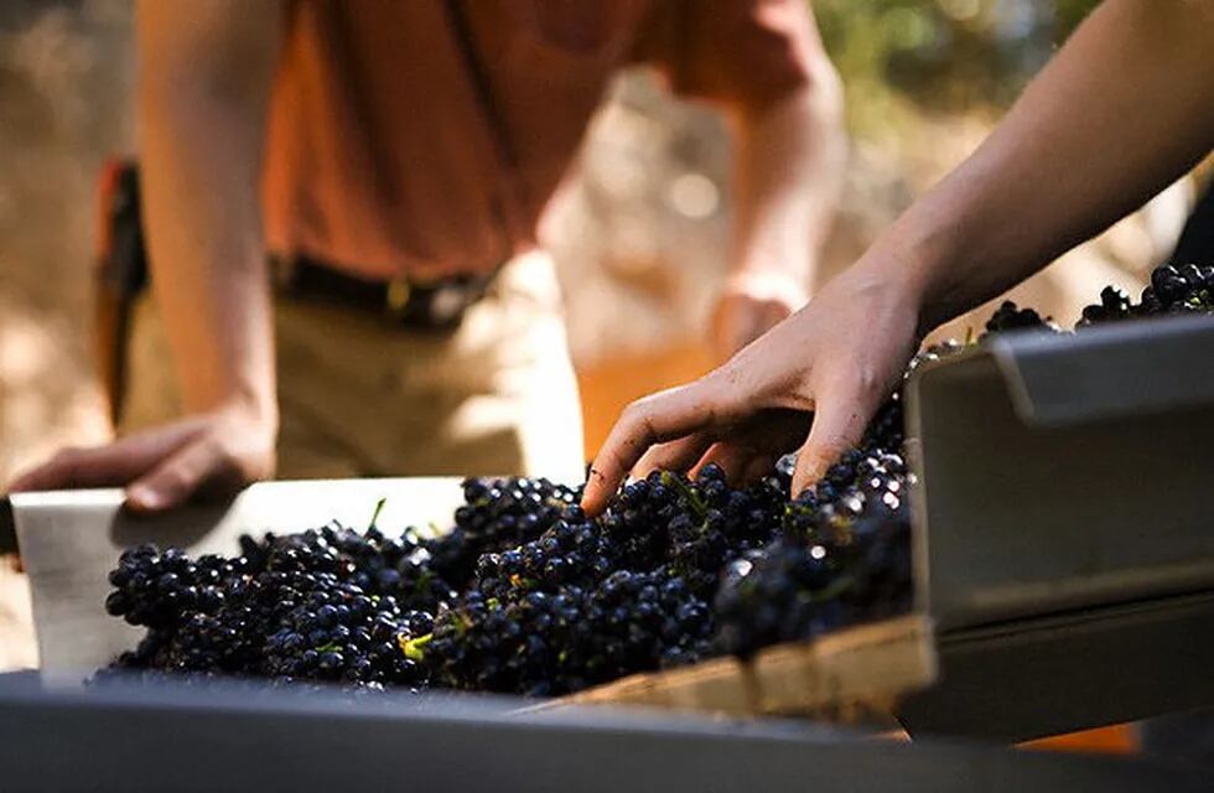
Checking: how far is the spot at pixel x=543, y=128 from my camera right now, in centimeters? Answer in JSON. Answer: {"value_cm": 191.0}
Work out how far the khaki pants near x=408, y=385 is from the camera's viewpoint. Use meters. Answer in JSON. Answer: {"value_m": 1.990}
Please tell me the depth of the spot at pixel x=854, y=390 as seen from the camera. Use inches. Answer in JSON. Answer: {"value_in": 45.1}
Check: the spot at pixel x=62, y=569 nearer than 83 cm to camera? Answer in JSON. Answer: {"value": false}
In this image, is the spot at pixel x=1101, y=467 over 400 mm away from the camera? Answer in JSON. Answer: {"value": true}
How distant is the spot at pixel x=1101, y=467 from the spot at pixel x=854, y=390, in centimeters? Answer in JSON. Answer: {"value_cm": 22.9}
